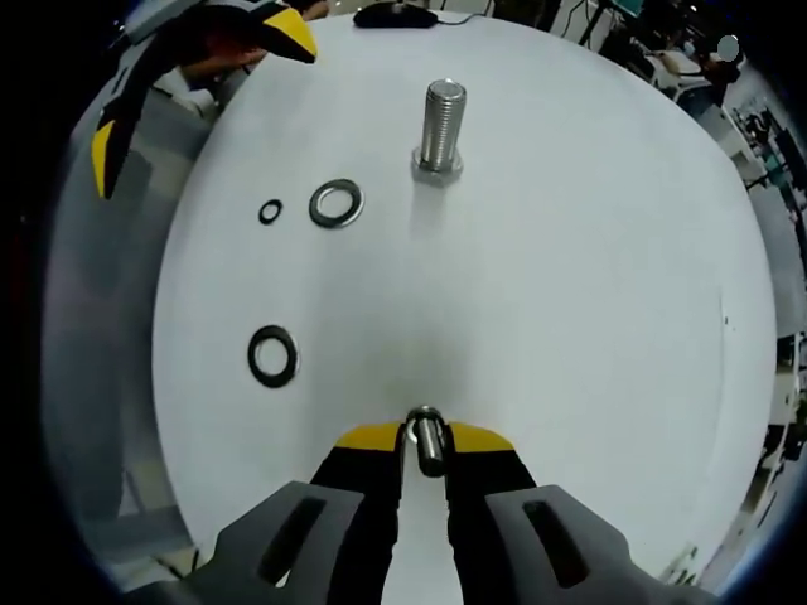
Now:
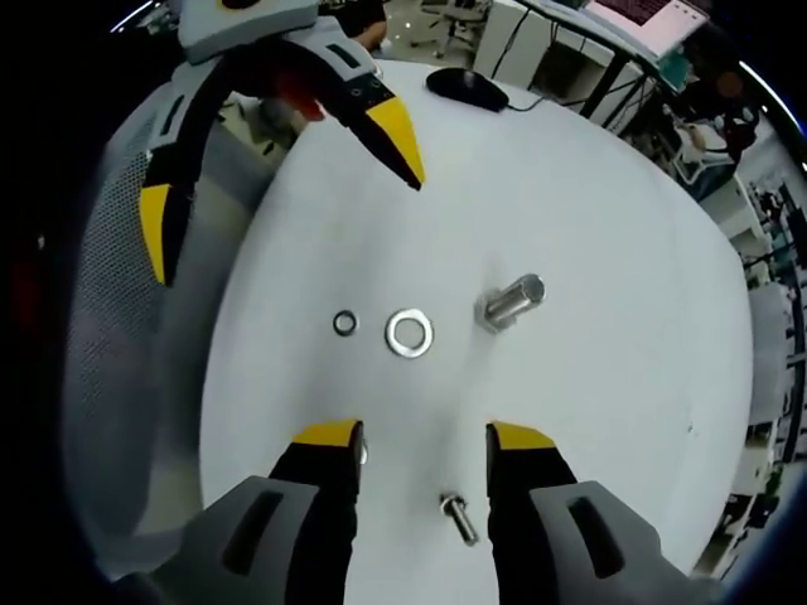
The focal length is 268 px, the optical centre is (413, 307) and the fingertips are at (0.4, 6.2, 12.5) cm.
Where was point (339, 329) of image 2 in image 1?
[265, 218]
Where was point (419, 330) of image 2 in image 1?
[348, 198]
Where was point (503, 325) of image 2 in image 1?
[449, 174]
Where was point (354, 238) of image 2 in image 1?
[285, 140]
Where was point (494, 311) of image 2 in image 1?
[426, 152]
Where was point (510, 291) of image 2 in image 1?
[426, 106]
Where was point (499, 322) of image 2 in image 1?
[442, 167]
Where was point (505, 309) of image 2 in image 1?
[436, 140]
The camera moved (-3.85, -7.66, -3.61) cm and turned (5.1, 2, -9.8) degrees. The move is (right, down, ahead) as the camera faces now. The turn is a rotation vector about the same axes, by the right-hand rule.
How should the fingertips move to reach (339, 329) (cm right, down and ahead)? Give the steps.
Same point in image 1: (265, 218)
Lens distortion: too large to triangulate
Depth ≈ 18.8 cm
Right of the camera = (x − centre x) × depth ÷ focal length = (339 − 413) × 18.8 ÷ 268 = -5.2 cm
Down from the camera = (y − centre y) × depth ÷ focal length = (329 − 307) × 18.8 ÷ 268 = 1.5 cm
Offset = (right, down, depth) − fingertips = (-5.2, 1.5, 18.8) − (0.4, 6.2, 12.5) = (-5.6, -4.7, 6.3) cm
Between the fingers? no
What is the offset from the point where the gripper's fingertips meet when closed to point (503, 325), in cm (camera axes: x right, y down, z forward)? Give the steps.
Same point in image 1: (449, 174)
Lens distortion: too large to triangulate
Depth ≈ 18.6 cm
Right of the camera ≈ 6.5 cm
Down from the camera ≈ 1.3 cm
Offset = (right, down, depth) − fingertips = (6.5, 1.3, 18.6) − (0.4, 6.2, 12.5) = (6.1, -4.9, 6.1) cm
Between the fingers? no
